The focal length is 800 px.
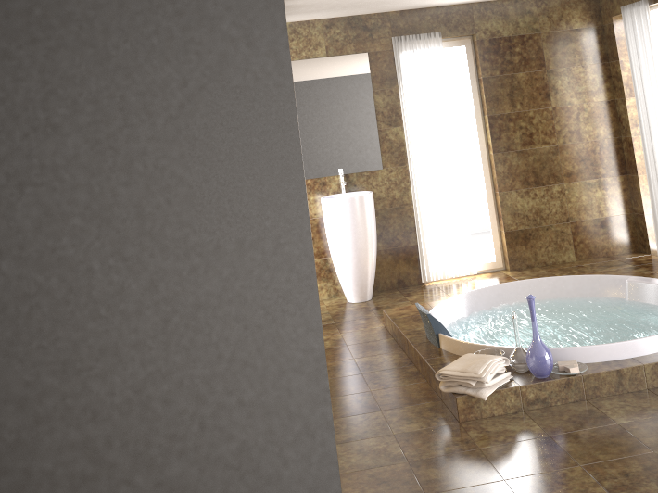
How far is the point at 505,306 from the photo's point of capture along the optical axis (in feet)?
19.9

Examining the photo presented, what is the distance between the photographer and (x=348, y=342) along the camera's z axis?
6023mm

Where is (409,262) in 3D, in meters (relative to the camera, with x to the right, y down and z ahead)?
(0.72, 0.13, 7.52)

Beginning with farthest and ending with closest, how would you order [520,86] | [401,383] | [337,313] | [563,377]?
[520,86]
[337,313]
[401,383]
[563,377]

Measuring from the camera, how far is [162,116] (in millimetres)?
3368

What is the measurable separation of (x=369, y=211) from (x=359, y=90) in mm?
1123

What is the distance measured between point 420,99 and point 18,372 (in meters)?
4.72

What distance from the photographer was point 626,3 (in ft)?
22.7

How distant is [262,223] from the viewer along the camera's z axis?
348 cm

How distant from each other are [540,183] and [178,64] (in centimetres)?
497

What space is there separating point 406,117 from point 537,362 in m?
3.40

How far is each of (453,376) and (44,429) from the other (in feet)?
6.44

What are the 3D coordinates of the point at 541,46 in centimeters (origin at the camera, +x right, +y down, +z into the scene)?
(202, -184, 740)

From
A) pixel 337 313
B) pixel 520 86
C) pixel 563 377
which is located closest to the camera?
pixel 563 377

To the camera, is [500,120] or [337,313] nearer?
[337,313]

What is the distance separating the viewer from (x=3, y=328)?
3415mm

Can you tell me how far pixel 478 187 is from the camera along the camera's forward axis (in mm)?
10148

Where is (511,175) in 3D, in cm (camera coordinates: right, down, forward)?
(169, -64, 752)

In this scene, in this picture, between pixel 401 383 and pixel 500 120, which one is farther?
pixel 500 120

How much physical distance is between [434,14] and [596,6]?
1.61m

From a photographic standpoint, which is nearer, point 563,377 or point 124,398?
point 124,398

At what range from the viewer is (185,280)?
347 cm

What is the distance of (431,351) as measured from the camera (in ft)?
16.8
